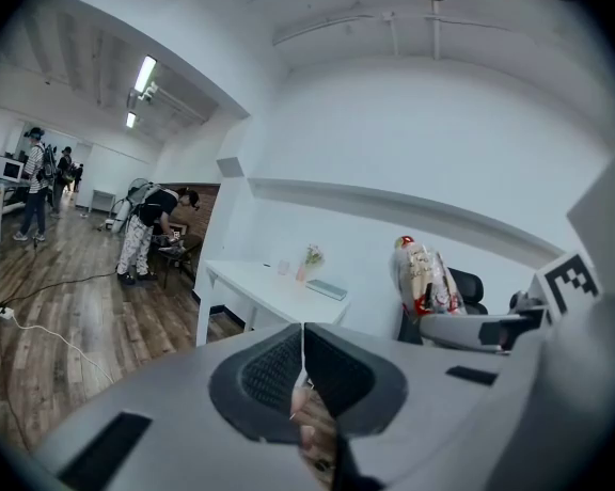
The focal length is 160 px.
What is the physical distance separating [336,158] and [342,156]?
0.132 feet

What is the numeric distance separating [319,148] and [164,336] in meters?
1.921

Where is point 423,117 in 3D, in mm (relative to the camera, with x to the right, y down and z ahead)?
(806, -863, 791)

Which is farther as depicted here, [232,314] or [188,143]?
[188,143]

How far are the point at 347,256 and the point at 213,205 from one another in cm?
188.9

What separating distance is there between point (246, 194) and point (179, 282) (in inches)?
61.92

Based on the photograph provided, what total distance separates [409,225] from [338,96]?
1.234 m

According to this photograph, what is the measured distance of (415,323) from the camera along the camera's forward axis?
0.497 feet

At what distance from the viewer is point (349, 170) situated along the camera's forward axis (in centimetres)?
99.5

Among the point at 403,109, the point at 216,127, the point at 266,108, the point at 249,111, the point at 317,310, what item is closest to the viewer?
the point at 317,310

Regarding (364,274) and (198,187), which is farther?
(198,187)

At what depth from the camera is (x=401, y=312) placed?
35.94 inches

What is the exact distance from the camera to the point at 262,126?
1.381 meters

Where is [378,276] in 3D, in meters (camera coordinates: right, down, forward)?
(0.465, 0.207, 1.004)

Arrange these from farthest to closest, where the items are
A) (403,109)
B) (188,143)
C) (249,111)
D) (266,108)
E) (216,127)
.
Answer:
1. (188,143)
2. (216,127)
3. (266,108)
4. (249,111)
5. (403,109)

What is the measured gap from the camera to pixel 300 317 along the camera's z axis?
0.604m

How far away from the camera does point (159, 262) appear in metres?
2.086

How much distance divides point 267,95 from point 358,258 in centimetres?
190.3

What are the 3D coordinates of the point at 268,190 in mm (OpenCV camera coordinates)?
(-378, -539, 1491)

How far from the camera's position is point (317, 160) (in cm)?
111.0

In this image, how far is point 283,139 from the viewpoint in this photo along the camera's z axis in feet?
4.221

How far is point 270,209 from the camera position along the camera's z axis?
4.764ft

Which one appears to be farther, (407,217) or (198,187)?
(198,187)
